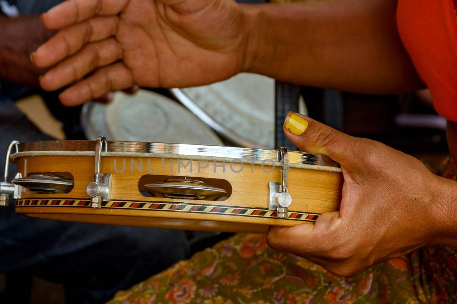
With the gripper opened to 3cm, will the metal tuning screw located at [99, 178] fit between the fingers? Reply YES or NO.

YES

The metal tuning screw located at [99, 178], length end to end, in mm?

52mm

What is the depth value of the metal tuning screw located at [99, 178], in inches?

25in

